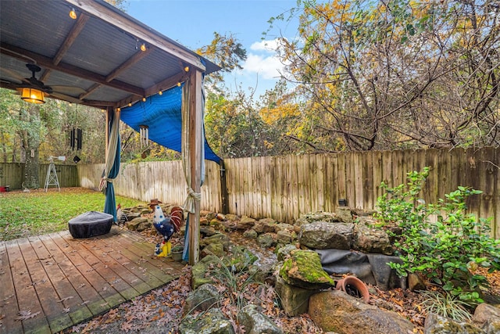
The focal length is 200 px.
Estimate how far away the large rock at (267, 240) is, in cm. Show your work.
Opposite edges: (257, 240), (276, 240)
Physical span ≈ 31.8 cm
Span in pixels = 276 - 257 = 19 px
Distance = focal length · physical span / span in pixels = 200 · 31.8 / 19 = 334.7 cm
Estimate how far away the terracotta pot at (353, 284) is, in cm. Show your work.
Opposite edges: (337, 281), (369, 296)
Physical span ≈ 32.0 cm
Span in pixels = √((369 - 337)² + (296 - 281)²) = 35 px
Distance = focal length · physical span / span in pixels = 200 · 32.0 / 35 = 182.9 cm
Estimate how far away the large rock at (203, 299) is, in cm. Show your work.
Opposite edges: (183, 305), (220, 296)
Physical span ≈ 33.8 cm
Span in pixels = √((220 - 183)² + (305 - 296)²) = 38 px
Distance = focal length · physical span / span in pixels = 200 · 33.8 / 38 = 177.9 cm
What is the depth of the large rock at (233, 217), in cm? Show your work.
Opposite edges: (224, 216), (239, 218)
Physical span ≈ 34.6 cm
Span in pixels = √((239 - 224)² + (218 - 216)²) = 15 px
Distance = focal length · physical span / span in pixels = 200 · 34.6 / 15 = 461.3 cm
